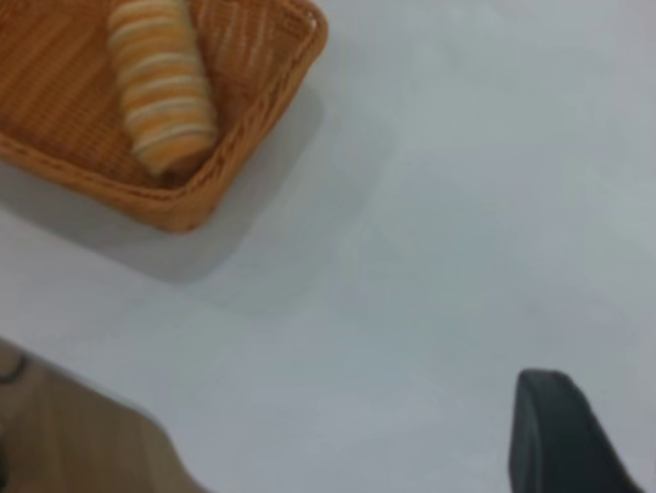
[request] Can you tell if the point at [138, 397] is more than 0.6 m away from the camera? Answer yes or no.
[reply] no
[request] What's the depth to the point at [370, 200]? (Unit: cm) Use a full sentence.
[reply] Seen from the camera, the point at [370, 200] lies at a depth of 54.8 cm.
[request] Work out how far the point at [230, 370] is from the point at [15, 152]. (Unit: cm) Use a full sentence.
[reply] The vector from the point at [230, 370] to the point at [15, 152] has a length of 18.8 cm.
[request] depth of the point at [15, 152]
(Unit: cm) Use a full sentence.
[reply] Looking through the camera, the point at [15, 152] is about 44.5 cm away.
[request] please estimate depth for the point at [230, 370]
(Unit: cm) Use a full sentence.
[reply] From the lens, the point at [230, 370] is about 47.9 cm away.
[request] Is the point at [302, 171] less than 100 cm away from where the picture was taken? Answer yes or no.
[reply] yes
